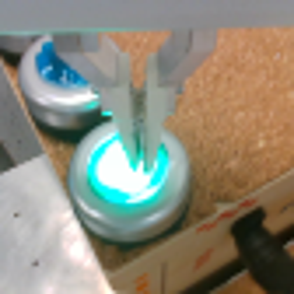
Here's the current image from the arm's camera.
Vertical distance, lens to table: 0.209 meters
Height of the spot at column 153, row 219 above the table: 0.030 meters
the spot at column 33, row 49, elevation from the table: 0.042 meters
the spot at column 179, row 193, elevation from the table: 0.032 meters
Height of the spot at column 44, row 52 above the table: 0.046 meters
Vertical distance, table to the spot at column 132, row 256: 0.000 meters
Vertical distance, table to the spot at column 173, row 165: 0.036 meters
